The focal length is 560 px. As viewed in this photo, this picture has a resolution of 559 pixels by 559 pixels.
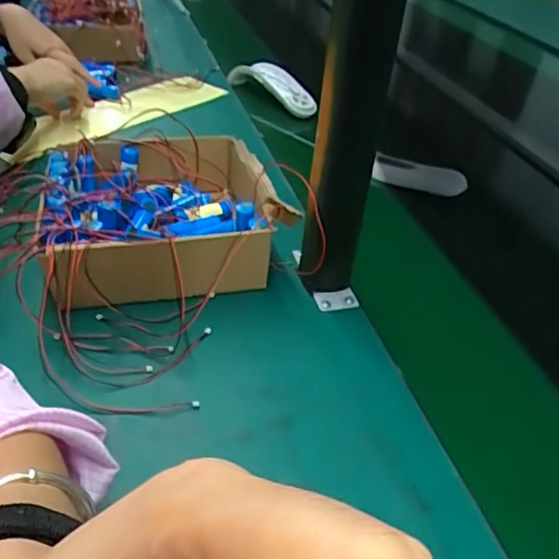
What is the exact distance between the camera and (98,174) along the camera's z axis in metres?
0.56

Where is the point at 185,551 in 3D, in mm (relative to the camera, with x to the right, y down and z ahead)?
(-15, 43, 90)

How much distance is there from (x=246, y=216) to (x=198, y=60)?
680 mm

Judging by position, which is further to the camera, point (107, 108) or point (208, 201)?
point (107, 108)

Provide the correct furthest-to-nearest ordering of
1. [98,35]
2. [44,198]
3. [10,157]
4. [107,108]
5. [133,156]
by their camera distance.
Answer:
1. [98,35]
2. [107,108]
3. [10,157]
4. [133,156]
5. [44,198]

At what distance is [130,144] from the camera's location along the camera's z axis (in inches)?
23.80

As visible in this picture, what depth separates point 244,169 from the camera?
0.60 m

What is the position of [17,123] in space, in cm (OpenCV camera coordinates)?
(-29.6, -17.7, 63.5)

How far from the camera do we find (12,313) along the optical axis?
510 millimetres

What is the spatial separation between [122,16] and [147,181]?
49.7cm

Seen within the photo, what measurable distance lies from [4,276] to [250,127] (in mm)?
464

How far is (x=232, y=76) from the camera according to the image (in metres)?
0.98

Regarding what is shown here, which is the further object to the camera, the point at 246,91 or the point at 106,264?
the point at 246,91

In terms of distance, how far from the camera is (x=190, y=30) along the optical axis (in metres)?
1.09

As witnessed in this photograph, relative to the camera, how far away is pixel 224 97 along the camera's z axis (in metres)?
0.91

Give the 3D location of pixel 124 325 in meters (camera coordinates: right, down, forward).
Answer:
(-0.135, 0.040, 0.487)

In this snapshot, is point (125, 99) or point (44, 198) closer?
point (44, 198)

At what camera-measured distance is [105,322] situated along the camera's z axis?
499 mm

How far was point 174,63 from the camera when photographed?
1140mm

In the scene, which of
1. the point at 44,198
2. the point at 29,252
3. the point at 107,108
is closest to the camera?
the point at 29,252

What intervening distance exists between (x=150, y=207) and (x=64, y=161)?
0.10 metres

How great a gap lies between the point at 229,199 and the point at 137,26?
1.653 ft

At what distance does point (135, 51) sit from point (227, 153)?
0.44 metres
